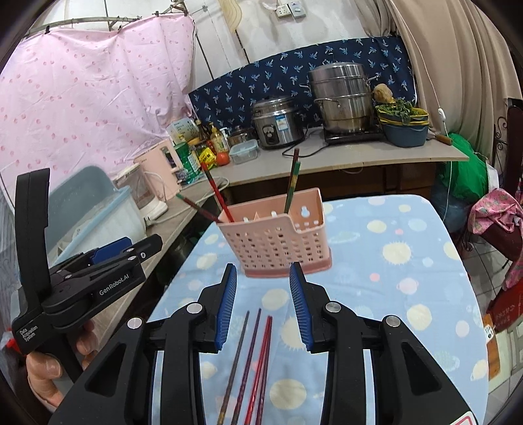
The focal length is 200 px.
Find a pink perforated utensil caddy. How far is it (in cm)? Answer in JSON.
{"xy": [267, 244], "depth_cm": 35.5}
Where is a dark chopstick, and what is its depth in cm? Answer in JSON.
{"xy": [240, 343], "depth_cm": 30.2}
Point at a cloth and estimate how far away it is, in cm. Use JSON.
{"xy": [115, 81], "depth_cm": 62.6}
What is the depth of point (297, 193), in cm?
35.7
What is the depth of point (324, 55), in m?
0.828
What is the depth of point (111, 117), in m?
0.645
